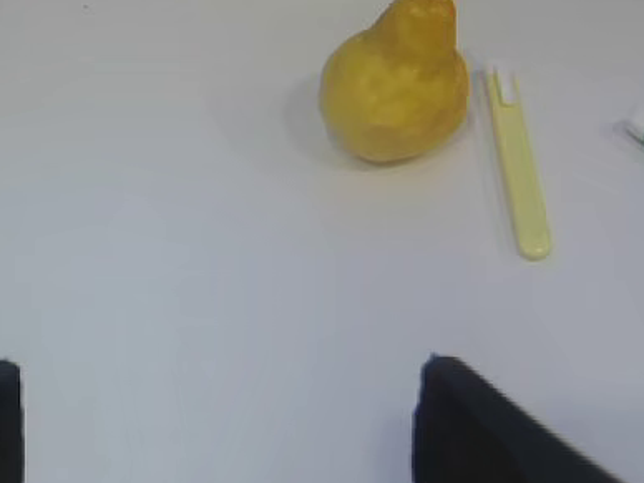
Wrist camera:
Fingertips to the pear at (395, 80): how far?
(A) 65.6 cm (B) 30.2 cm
B
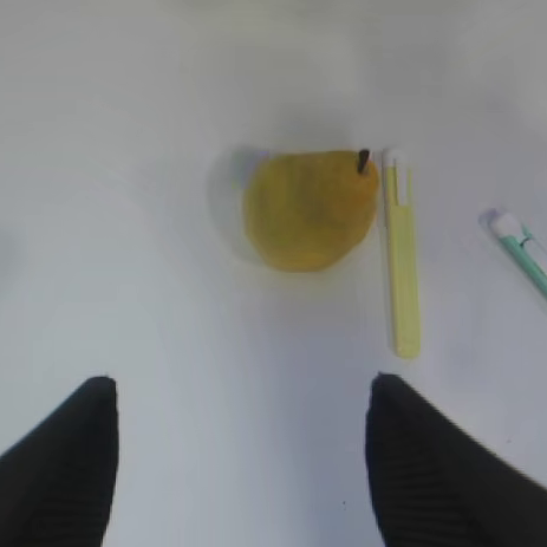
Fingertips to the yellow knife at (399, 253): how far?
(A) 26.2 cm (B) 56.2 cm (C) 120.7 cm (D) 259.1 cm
A
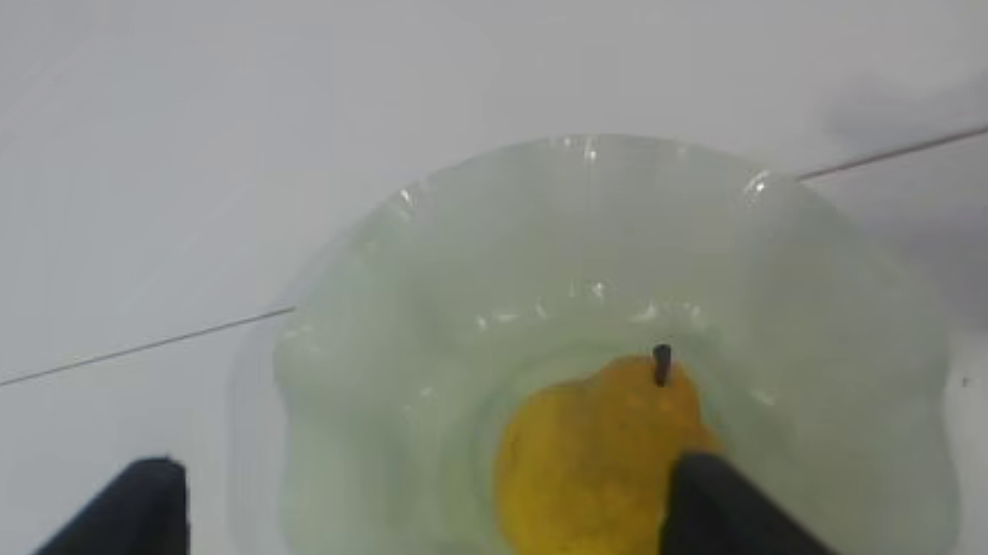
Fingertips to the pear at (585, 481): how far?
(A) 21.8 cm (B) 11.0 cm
A
